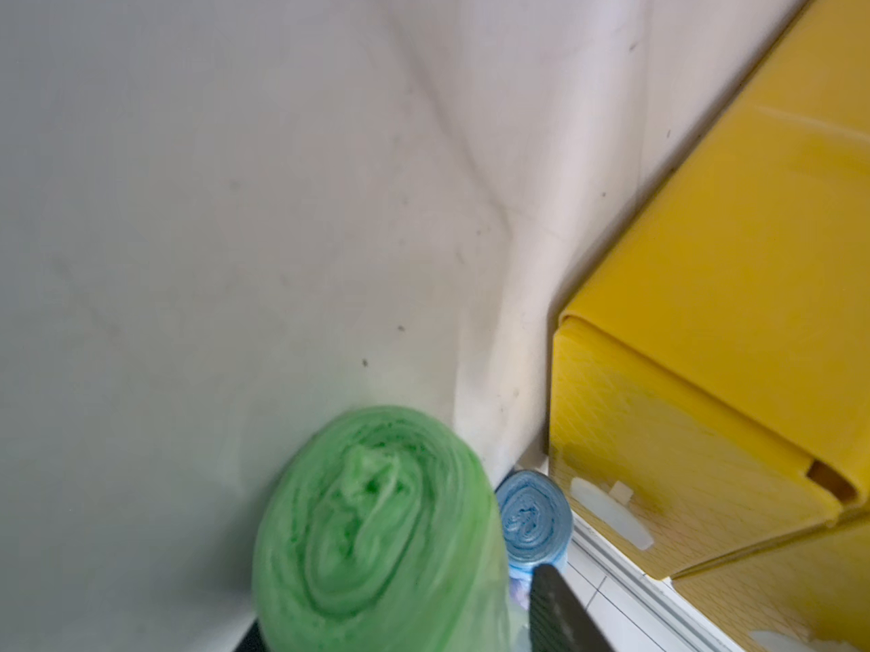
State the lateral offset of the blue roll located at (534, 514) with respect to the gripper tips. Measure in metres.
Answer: 0.053 metres to the right, approximately.
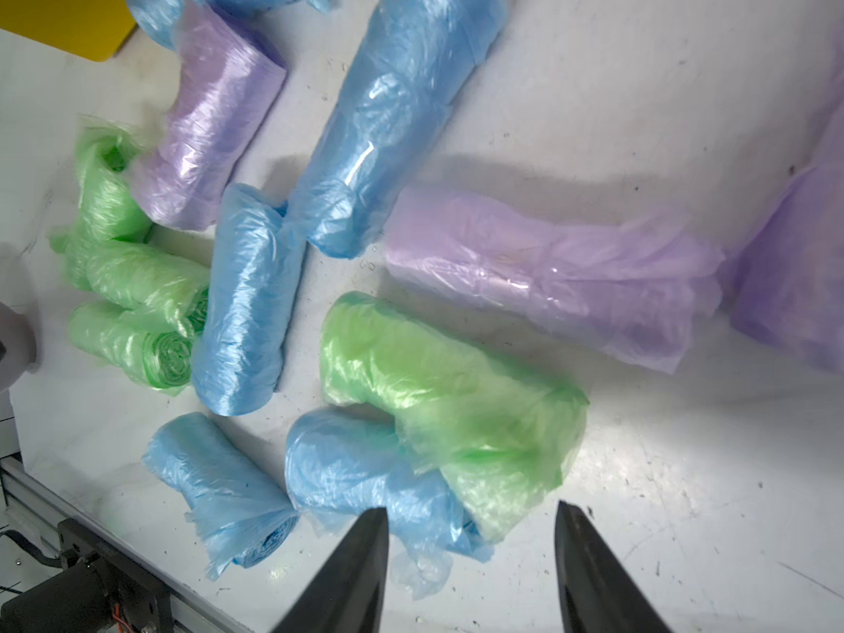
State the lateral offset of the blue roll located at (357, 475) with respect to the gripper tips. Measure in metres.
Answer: 0.048 metres to the left, approximately.
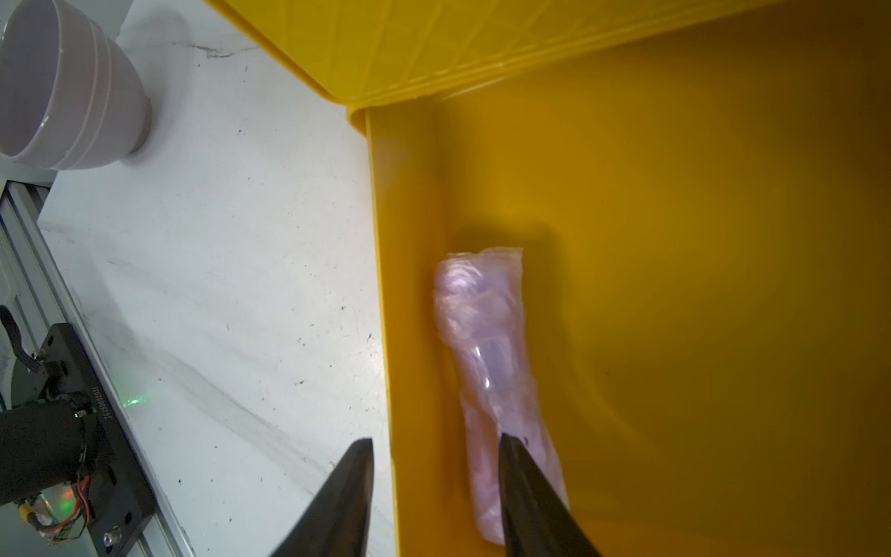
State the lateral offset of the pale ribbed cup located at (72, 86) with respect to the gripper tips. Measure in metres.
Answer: 0.252 metres to the left, approximately.
